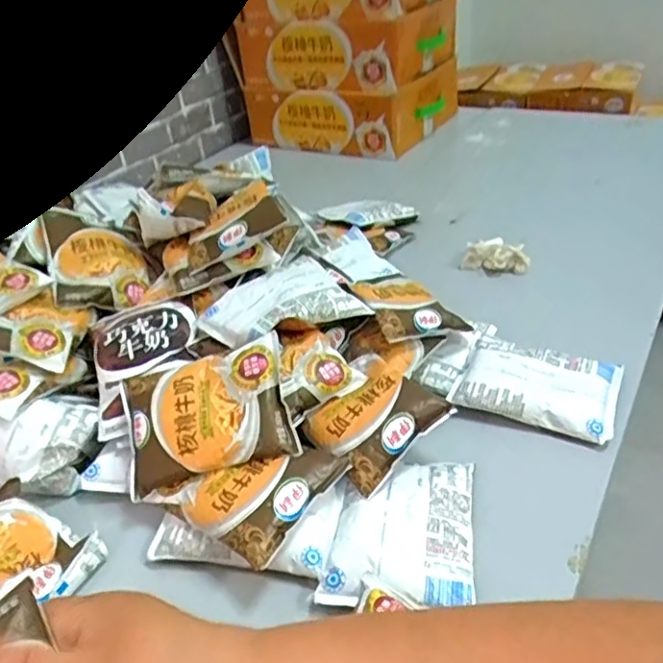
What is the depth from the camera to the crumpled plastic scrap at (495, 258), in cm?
71.7
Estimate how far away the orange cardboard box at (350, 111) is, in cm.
113.1
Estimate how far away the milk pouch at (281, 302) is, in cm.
53.0
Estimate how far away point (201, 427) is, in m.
0.453
